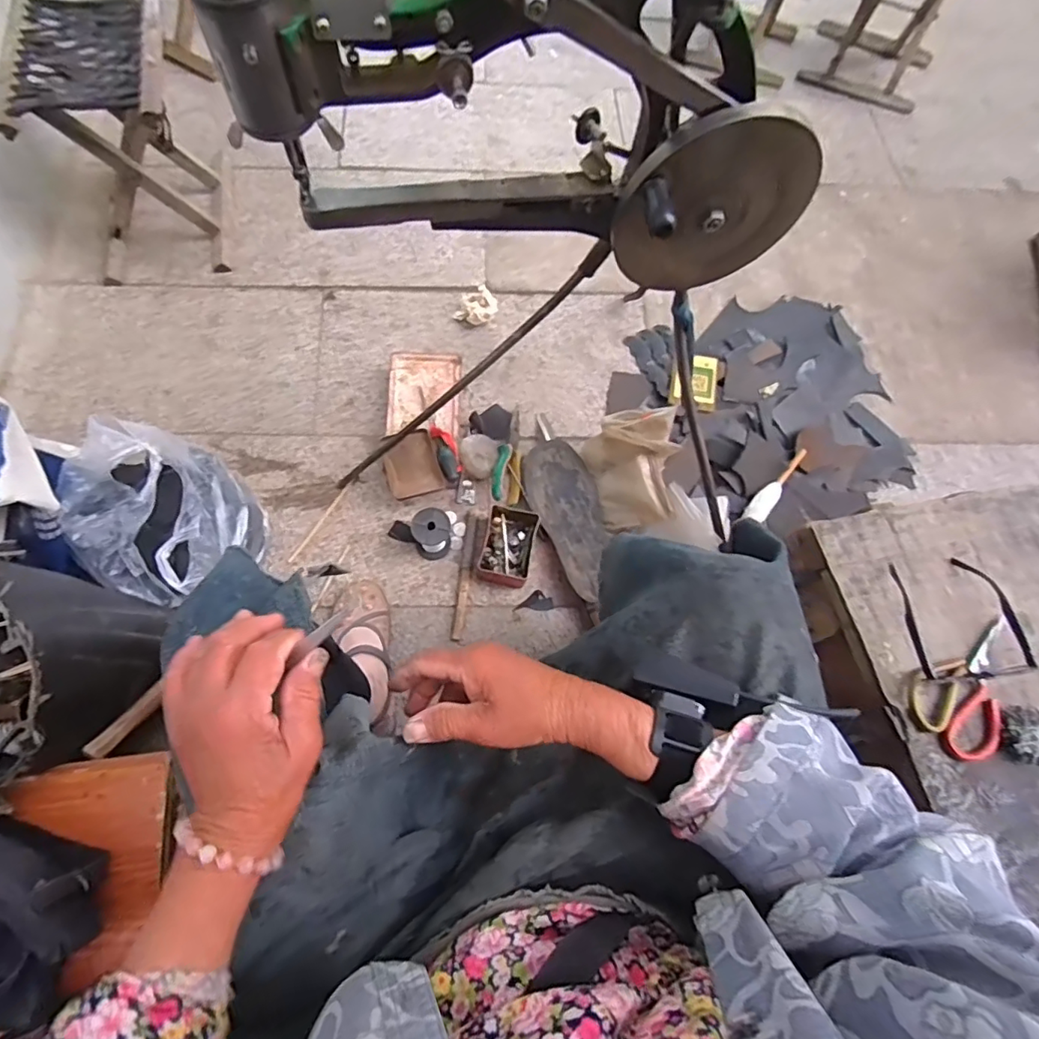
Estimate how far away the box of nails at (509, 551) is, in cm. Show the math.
Endpoints: (517, 509), (497, 584)
Physical span ~ 12.7 cm
Span in the image = sqrt((517 - 497)**2 + (584 - 509)**2) = 78 px
Focal length ~ 540 px
Depth = focal length * physical span / span in the image = 540 * 12.7 / 78 = 87.9 cm
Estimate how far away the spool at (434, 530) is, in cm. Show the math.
Endpoints: (431, 507), (431, 560)
Physical span ~ 8.4 cm
Span in the image = 560 - 507 = 53 px
Depth = focal length * physical span / span in the image = 540 * 8.4 / 53 = 85.6 cm
